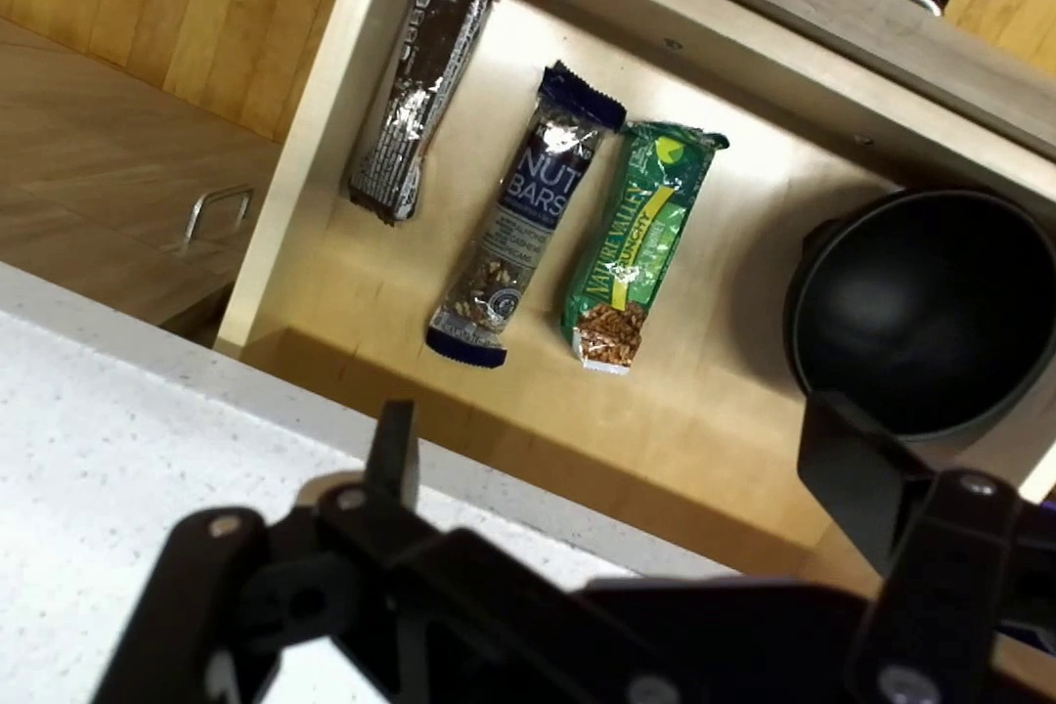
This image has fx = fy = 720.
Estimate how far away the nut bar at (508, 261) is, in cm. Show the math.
Physical size ≈ 15.6 cm
Endpoints: (463, 362), (588, 86)
Size in pixels = sqrt((588 - 463)^2 + (362 - 86)^2) = 303 px
Distance = focal length * physical size / size in pixels = 720 * 15.6 / 303 = 37.1 cm
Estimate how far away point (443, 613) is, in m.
0.086
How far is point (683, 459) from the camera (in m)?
0.417
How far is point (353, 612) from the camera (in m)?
0.117
